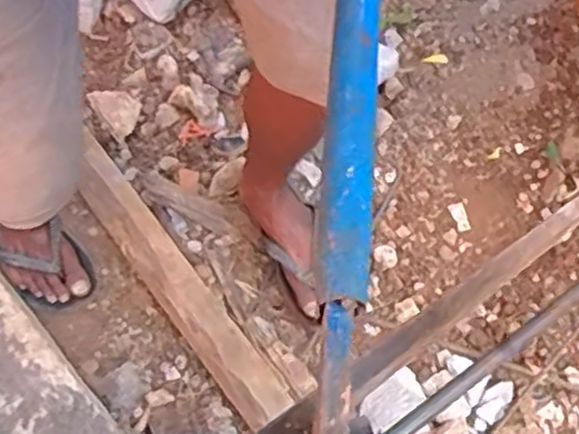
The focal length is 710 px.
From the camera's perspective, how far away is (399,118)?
1.161m

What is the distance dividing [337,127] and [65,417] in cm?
81.1

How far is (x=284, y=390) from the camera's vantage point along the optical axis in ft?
3.297

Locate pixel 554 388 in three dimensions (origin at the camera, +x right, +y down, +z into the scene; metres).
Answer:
(0.377, 0.243, 0.984)

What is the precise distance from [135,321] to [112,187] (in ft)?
0.706

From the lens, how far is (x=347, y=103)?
0.999 ft

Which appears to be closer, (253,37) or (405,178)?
(253,37)

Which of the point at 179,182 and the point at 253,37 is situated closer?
the point at 253,37

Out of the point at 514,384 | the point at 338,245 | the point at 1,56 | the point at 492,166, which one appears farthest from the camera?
the point at 492,166

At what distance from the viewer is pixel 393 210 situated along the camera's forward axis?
1121 mm

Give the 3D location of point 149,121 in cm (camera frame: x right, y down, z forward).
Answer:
(-23.7, -16.5, 124.7)

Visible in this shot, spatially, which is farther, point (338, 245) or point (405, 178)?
point (405, 178)

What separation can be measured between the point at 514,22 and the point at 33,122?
0.782m

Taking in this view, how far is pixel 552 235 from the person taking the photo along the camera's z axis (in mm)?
575

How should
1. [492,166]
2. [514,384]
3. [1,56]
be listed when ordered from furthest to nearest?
[492,166]
[514,384]
[1,56]

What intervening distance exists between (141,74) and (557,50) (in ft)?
2.306

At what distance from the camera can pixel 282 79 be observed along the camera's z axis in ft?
2.184

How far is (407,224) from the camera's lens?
1.111 meters

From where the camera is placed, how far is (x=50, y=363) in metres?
1.019

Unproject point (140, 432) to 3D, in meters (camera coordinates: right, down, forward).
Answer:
(-0.208, 0.306, 1.030)

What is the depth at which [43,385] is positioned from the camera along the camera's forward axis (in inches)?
39.45

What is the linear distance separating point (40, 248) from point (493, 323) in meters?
0.691

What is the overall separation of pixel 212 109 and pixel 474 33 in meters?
0.457
